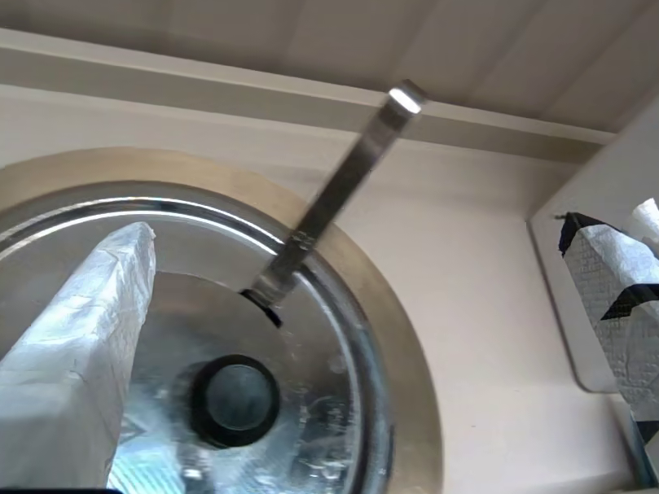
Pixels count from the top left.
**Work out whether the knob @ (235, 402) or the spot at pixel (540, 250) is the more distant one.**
spot at pixel (540, 250)

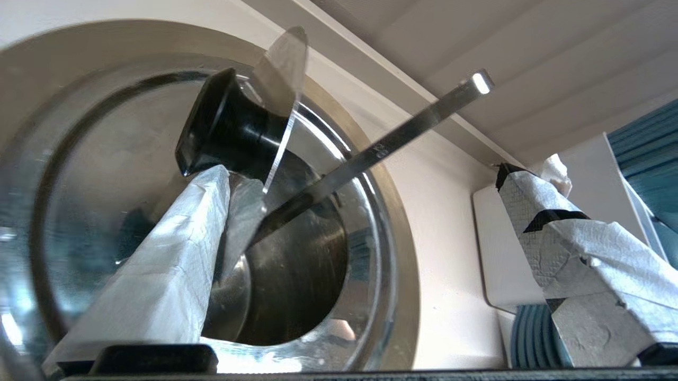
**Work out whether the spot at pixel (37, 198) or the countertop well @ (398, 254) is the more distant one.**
countertop well @ (398, 254)

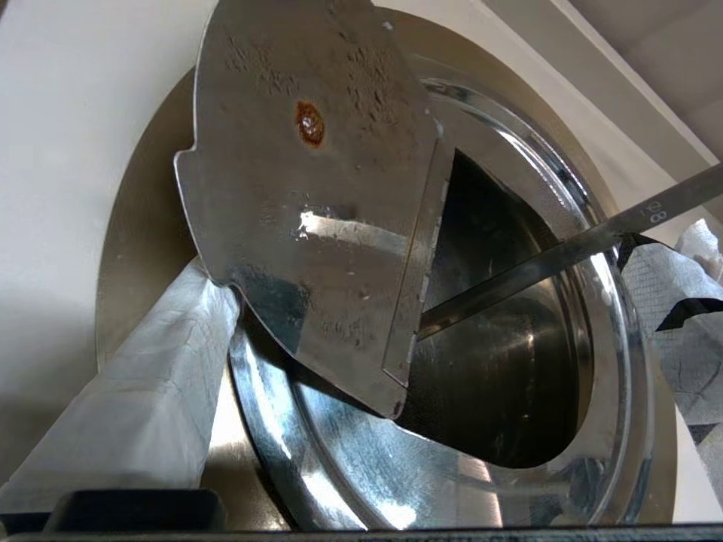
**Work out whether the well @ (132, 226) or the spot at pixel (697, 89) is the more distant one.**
spot at pixel (697, 89)

